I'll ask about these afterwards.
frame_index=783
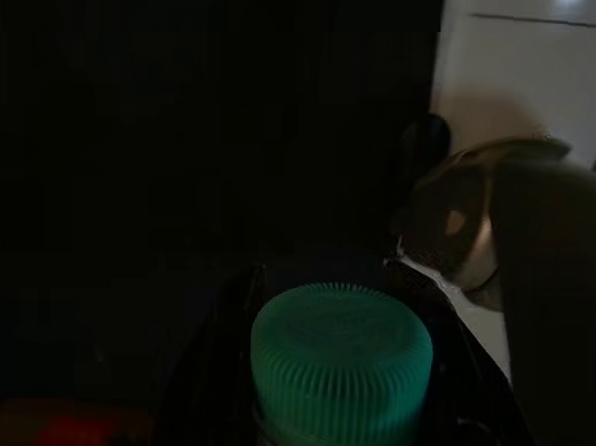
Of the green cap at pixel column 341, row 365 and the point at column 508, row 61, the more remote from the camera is the point at column 508, row 61.
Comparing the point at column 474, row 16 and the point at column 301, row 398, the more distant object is the point at column 474, row 16.
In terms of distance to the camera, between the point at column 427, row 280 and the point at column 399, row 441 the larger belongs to the point at column 427, row 280.
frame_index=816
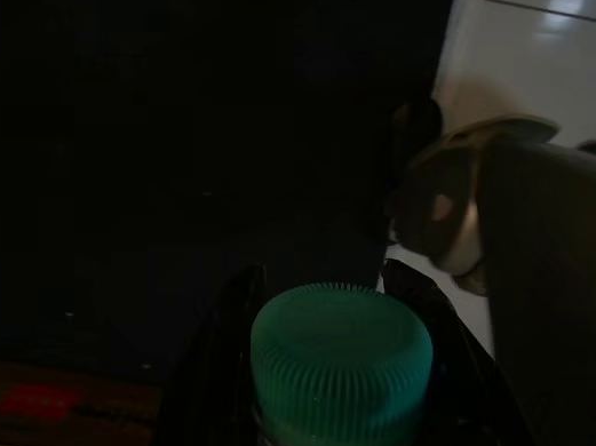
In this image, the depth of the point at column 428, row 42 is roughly 0.592 m.
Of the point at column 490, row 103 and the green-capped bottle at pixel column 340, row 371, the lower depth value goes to the green-capped bottle at pixel column 340, row 371.
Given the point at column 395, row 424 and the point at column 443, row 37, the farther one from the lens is the point at column 443, row 37.
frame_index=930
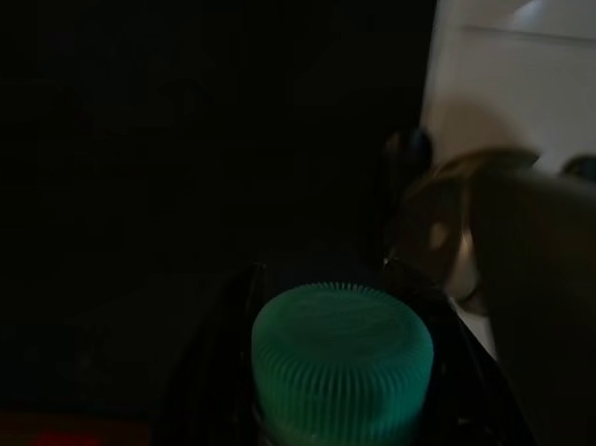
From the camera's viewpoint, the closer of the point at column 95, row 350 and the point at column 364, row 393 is the point at column 364, row 393.
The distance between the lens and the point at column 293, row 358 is 0.066 m.
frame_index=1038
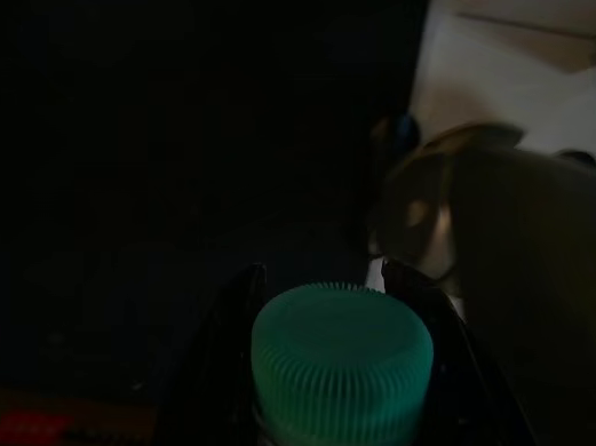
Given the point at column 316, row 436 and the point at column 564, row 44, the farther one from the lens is the point at column 564, row 44.
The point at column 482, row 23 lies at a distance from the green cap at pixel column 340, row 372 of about 0.642 m.
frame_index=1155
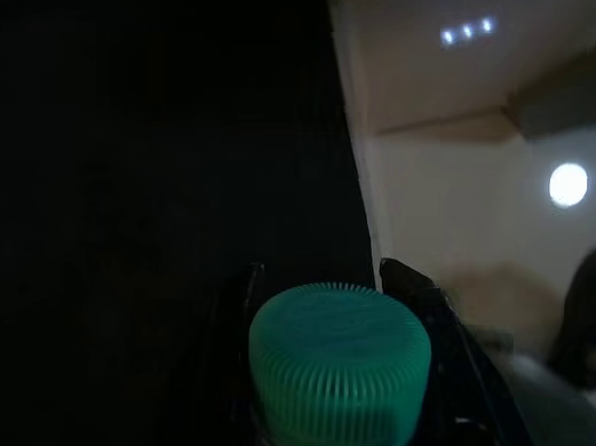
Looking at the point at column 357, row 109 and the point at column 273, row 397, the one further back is the point at column 357, row 109.
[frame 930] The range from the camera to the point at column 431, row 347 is 0.071 m.
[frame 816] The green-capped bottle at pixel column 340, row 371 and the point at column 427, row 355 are 0.014 m apart.
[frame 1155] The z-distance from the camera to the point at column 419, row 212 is 0.636 m.
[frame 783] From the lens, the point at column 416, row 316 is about 0.077 m away.
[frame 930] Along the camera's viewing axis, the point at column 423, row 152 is 0.612 m out.
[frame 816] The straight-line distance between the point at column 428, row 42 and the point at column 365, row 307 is 0.588 m.
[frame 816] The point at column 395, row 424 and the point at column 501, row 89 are 0.635 m apart.
